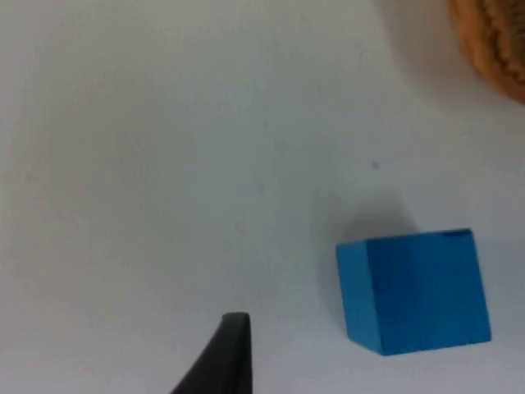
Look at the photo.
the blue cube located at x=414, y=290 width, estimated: 1.8 inches
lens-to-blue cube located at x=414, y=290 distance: 8.1 inches
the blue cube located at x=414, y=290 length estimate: 2.6 inches
